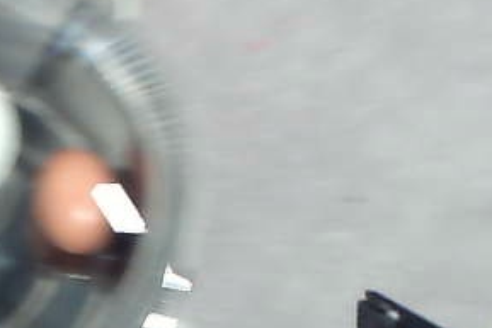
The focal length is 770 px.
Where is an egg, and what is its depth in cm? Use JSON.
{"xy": [68, 220], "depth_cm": 40.7}
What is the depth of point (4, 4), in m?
0.396
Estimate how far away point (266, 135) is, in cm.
53.6
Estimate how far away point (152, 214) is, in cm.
36.4
